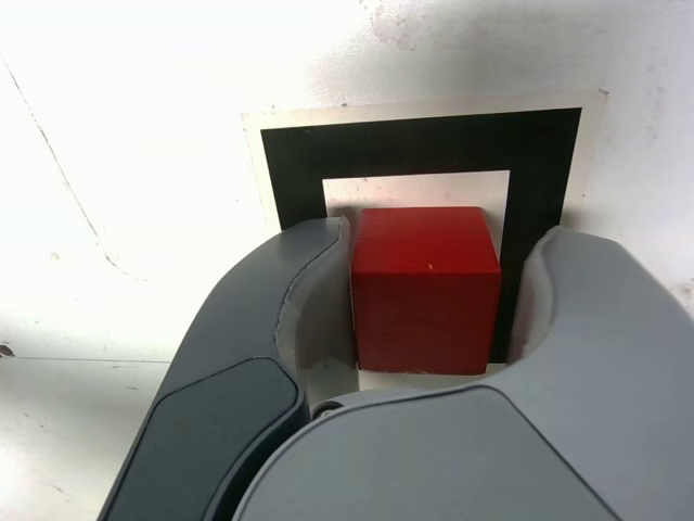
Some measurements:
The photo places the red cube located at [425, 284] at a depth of 0.115 m.
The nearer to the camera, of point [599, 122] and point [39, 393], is point [599, 122].
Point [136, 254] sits 0.173 m from the camera.
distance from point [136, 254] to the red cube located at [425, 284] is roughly 0.122 m
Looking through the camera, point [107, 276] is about 0.182 m away.
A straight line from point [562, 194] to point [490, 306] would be 0.051 m long.
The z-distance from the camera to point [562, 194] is 0.137 m.
